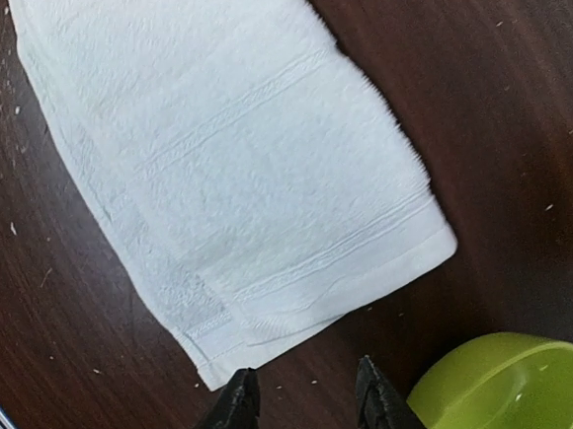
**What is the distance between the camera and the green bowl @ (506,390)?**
5.9 inches

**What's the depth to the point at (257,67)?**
5.3 inches

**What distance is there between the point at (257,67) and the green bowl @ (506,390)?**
8.7 inches

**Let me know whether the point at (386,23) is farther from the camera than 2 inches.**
yes

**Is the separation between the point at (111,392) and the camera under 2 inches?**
no

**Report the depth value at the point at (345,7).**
5.2 inches

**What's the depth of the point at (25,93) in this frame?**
5.2 inches

